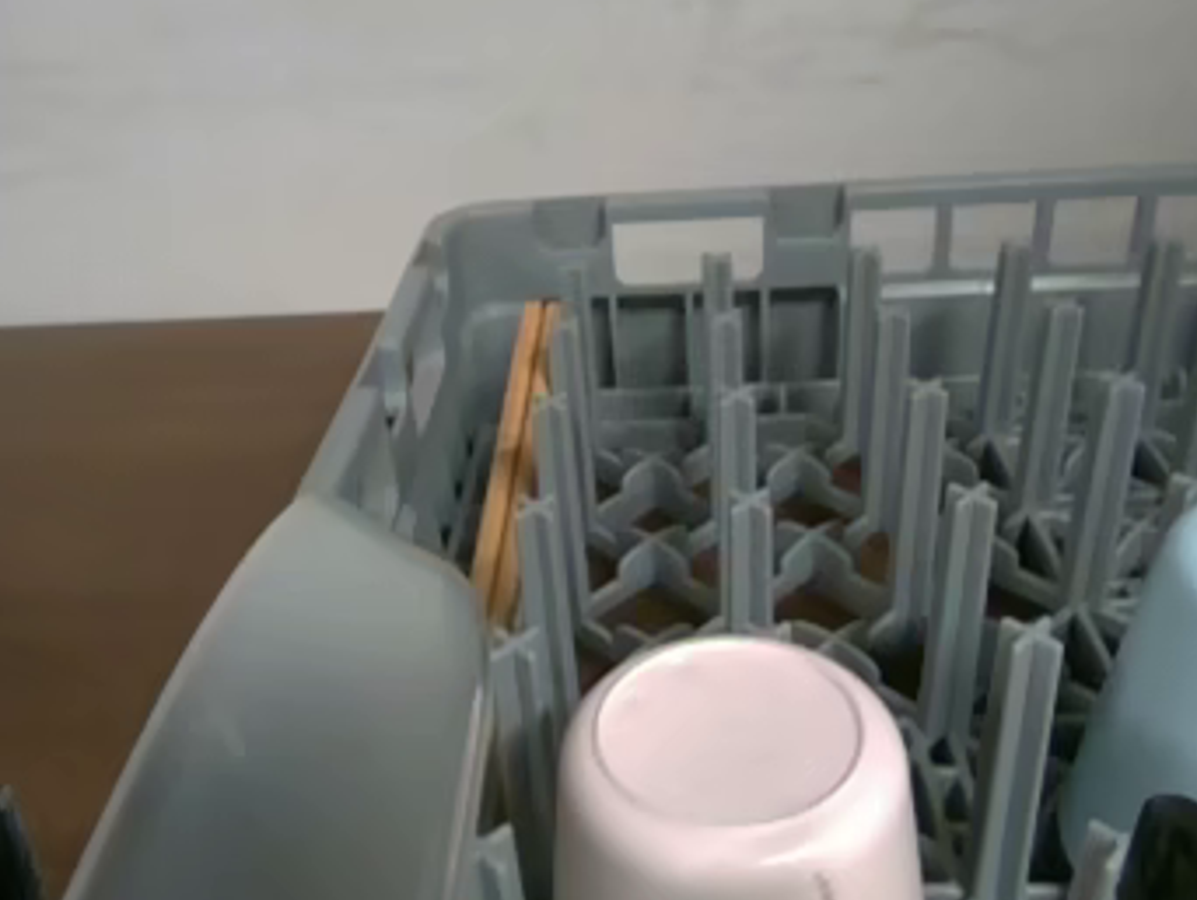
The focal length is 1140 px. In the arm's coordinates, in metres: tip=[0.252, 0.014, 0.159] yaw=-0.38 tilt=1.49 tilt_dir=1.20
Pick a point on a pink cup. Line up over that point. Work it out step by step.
Pink cup: at (740, 803)
Where the gripper would land: below the picture
Gap right in the picture ≈ 0.021 m
Gap up in the picture ≈ 0.061 m
Picture right, in the arm's axes = (cos(yaw), sin(yaw)) = (cos(-0.38), sin(-0.38)) = (0.929, -0.371)
Picture up, in the arm's axes = (-sin(yaw), cos(yaw)) = (0.371, 0.929)
Move = gap right * picture right + gap up * picture up = 0.021 * (0.929, -0.371) + 0.061 * (0.371, 0.929) = (0.042, 0.049) m
Goal = tip + move = (0.252, 0.014) + (0.042, 0.049) = (0.294, 0.063) m
Distance to move = sqrt(0.042^2 + 0.049^2) = 0.065 m
Lined up already (within 0.02 m)? 0.065 >= 0.02, so no
